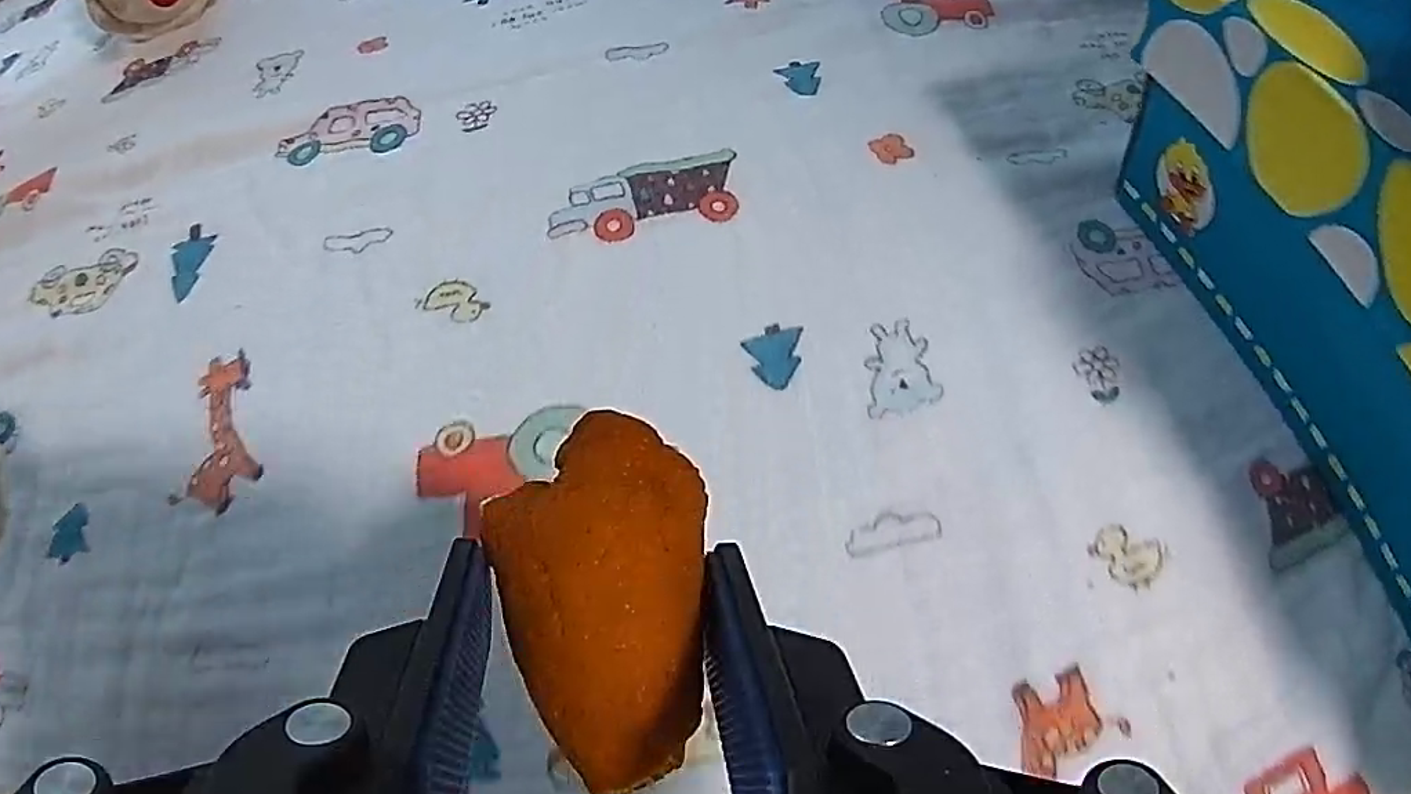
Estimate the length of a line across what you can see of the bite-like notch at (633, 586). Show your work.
Physical span ≈ 2.8 cm
Opposite edges: (507, 632), (703, 562)
Span in the image = √((703 - 507)² + (632 - 562)²) = 208 px
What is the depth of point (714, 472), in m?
0.192
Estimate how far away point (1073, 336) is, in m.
0.196
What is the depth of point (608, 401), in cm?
20.7
